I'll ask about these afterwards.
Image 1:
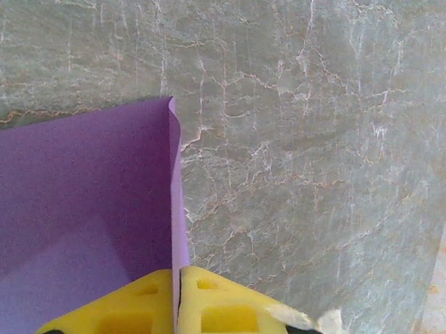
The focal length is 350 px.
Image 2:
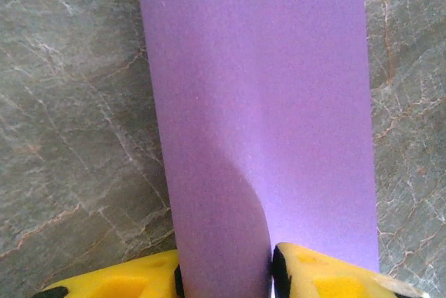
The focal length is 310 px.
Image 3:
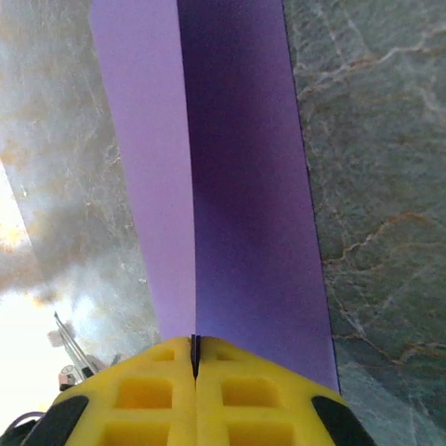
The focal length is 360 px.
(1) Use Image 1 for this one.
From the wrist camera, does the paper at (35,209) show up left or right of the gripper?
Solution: left
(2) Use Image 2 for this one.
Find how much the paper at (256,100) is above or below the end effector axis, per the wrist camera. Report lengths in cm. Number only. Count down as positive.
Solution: -4.4
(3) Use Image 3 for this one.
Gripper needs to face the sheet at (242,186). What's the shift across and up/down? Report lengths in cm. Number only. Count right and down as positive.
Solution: (1.1, -3.9)
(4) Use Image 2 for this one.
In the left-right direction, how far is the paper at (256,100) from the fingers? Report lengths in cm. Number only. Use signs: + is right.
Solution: 0.9
